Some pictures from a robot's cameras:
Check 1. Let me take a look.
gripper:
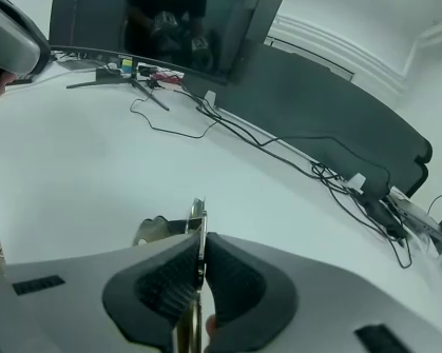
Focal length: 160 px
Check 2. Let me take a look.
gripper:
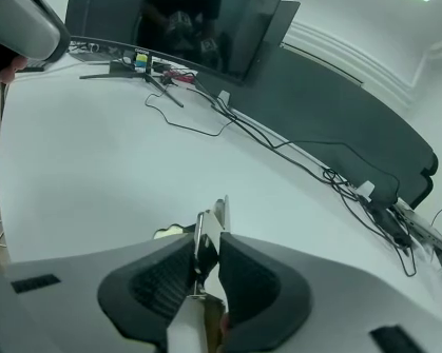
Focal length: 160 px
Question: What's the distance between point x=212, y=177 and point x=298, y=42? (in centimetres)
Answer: Roughly 370.5 centimetres.

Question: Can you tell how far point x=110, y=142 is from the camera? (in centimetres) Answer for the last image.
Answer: Close to 20.6 centimetres.

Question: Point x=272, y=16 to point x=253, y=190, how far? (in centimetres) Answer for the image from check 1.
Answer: ~58.4 centimetres

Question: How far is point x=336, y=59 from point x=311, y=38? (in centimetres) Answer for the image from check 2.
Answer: I'd say 65.8 centimetres.

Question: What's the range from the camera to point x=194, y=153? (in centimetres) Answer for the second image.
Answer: Estimated at 26.8 centimetres.

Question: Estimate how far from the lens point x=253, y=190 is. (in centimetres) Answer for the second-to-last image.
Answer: 27.7 centimetres.

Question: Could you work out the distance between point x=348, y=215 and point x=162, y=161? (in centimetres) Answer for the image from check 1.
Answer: I get 41.9 centimetres.

